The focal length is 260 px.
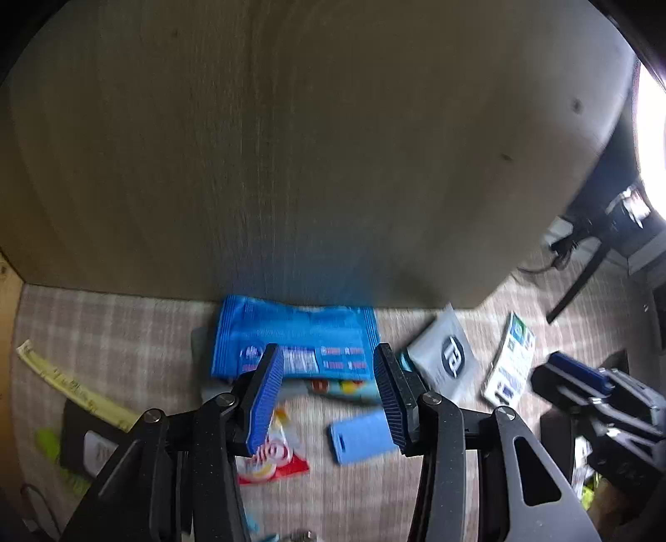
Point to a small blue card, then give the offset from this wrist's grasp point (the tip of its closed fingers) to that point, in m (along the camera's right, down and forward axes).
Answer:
[359, 436], offset (0.022, 0.074, 0.025)

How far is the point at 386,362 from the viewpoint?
3.84 inches

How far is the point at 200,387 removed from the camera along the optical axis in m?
0.156

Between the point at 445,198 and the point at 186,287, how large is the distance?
17.9 centimetres

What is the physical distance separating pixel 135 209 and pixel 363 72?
0.420ft

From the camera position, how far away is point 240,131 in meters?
0.084

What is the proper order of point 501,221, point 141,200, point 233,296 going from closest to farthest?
point 141,200 < point 501,221 < point 233,296

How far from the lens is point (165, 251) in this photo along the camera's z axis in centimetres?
13.4

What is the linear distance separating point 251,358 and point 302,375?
3.4 centimetres

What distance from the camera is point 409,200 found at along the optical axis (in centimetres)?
11.9

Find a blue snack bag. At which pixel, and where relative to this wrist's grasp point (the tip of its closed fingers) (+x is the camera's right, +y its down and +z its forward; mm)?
[291,338], offset (-25, 3, 36)

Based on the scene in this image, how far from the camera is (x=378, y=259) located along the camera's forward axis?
0.508 ft

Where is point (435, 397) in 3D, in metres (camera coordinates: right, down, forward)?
(0.035, 0.038, 0.073)

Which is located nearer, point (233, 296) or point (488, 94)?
point (488, 94)

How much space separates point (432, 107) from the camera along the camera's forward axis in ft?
0.259

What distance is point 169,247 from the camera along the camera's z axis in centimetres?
13.2

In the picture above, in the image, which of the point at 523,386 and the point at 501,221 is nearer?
the point at 501,221

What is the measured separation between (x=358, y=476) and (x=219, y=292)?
0.560ft

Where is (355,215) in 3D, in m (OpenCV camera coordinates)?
(0.013, -0.033, 0.126)

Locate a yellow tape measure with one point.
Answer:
(70, 387)

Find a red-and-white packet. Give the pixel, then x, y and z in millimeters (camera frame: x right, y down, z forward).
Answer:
(271,456), at (-41, 123, 146)
